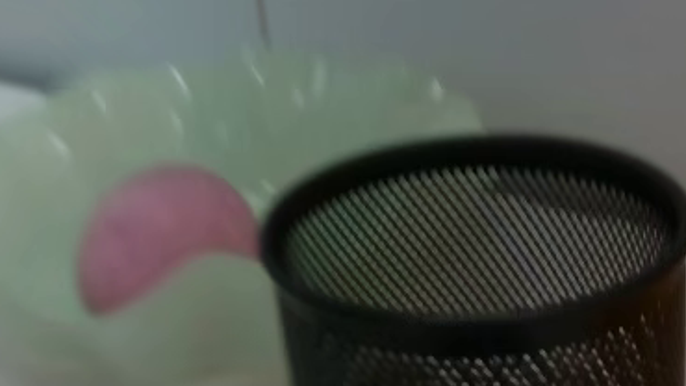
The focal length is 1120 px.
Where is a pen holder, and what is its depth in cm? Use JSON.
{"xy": [479, 364], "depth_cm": 19.4}
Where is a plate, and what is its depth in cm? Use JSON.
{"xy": [0, 232], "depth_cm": 45.1}
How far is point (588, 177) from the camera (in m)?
0.242
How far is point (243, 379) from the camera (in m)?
0.375
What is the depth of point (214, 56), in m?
0.593
